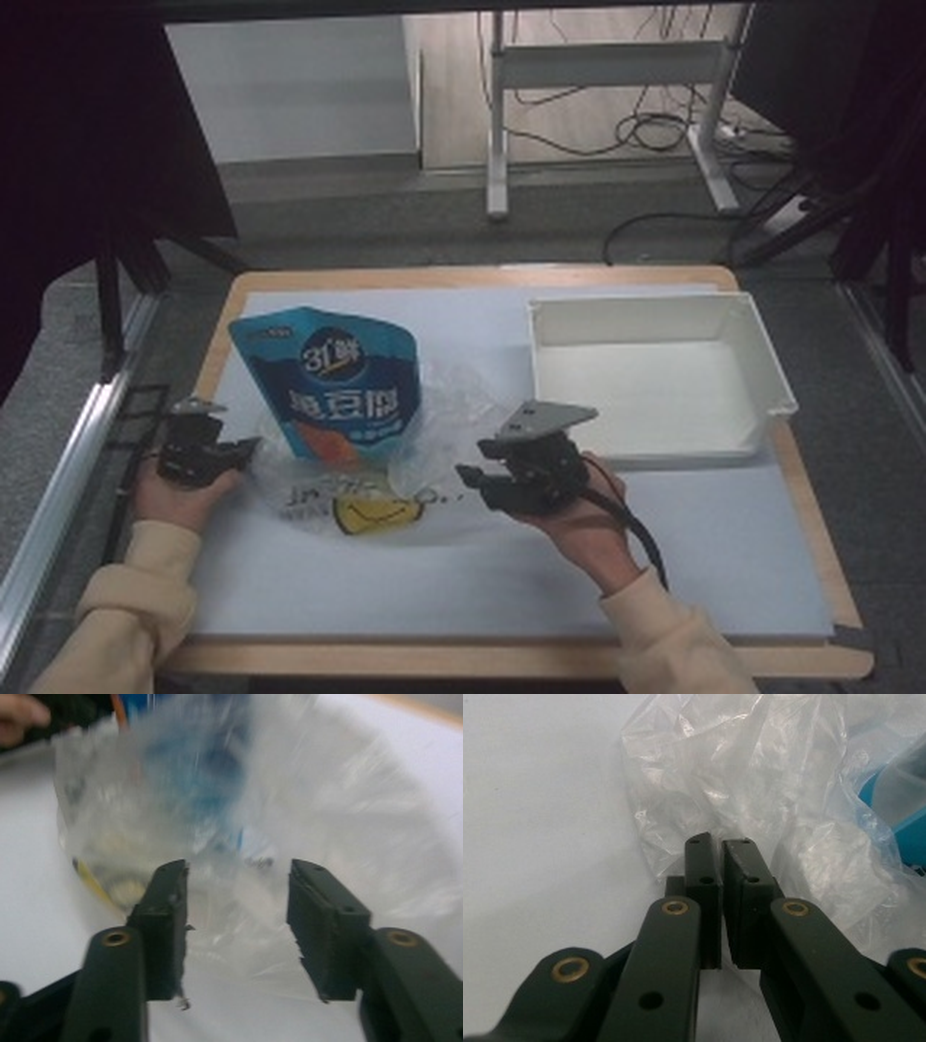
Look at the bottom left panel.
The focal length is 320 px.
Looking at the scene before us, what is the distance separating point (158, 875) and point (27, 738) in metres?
0.262

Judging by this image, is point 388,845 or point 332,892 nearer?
point 332,892

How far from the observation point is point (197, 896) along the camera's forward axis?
20.7cm

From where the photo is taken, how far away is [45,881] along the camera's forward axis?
21.9 centimetres

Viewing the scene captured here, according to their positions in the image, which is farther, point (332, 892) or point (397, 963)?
point (332, 892)

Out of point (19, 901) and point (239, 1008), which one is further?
point (19, 901)

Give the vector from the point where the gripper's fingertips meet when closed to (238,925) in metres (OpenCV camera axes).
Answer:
(0.002, 0.027, 0.086)

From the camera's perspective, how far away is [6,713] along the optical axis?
24.2 centimetres

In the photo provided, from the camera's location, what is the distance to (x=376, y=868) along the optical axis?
226 mm

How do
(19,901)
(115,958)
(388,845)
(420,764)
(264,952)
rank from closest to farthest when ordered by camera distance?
(115,958), (264,952), (19,901), (388,845), (420,764)

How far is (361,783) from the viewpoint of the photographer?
0.910ft

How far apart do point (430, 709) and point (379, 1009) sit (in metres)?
0.398

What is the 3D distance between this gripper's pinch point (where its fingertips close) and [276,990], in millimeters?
89

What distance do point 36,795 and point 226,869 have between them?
19.5 centimetres

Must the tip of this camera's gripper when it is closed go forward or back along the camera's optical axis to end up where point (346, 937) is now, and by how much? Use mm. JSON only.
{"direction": "back", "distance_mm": 37}

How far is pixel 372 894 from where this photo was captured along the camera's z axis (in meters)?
0.213

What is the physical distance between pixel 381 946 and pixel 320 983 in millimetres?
20

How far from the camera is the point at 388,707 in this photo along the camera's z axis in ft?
1.174

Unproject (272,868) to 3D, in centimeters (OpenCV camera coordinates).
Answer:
(2.9, 0.1, 22.4)

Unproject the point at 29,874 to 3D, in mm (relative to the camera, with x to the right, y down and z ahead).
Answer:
(-150, 5, 223)

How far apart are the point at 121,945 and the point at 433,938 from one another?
194 mm

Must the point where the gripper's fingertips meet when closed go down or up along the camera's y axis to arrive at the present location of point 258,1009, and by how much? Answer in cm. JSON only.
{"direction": "down", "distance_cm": 6.7}

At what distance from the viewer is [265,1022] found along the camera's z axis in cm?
16.6

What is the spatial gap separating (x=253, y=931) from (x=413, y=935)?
0.420 feet

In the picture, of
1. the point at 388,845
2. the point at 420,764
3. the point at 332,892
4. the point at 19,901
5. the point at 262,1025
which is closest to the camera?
the point at 332,892

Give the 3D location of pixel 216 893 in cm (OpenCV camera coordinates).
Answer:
(-1.0, 1.7, 20.9)

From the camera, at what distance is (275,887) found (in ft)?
0.706
